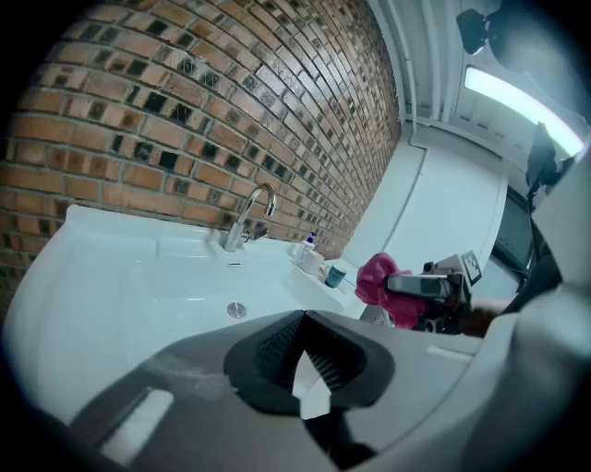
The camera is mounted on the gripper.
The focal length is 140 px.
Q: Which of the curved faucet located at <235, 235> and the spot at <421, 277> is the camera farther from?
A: curved faucet located at <235, 235>
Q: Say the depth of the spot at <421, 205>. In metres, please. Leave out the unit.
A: 1.145
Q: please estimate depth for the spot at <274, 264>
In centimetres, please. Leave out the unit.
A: 57.5
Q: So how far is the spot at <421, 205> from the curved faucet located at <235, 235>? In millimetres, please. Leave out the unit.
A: 1680
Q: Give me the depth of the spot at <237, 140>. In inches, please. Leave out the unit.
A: 14.0
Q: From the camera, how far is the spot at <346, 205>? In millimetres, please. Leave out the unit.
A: 1068
